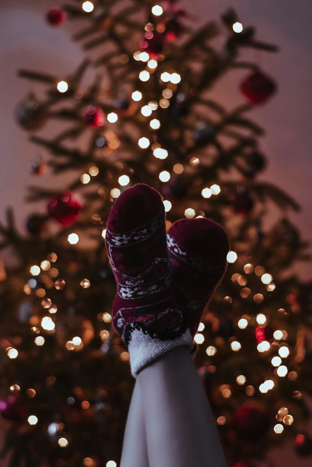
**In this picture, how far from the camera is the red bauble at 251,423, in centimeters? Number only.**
109.7

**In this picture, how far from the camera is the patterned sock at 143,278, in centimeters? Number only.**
84.6

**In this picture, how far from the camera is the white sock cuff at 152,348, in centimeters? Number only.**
78.4

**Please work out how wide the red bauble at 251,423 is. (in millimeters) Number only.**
67

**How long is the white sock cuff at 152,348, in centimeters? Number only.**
8.3

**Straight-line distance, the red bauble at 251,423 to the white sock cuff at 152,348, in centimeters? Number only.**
40.6

